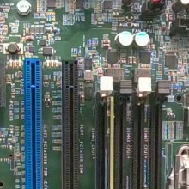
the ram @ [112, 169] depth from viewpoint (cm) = 18.1
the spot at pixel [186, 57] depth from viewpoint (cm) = 19.9
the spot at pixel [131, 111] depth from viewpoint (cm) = 19.3
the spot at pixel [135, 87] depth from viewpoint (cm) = 18.5
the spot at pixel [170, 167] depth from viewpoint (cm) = 19.6
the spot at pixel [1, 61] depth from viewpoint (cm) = 18.3
